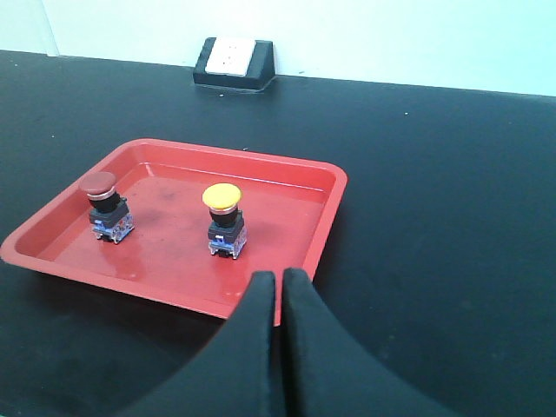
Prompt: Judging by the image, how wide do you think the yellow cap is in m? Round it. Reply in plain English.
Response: Around 0.04 meters, I'd say.

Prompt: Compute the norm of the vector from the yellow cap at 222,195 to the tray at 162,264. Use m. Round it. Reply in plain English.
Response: Roughly 0.10 meters.

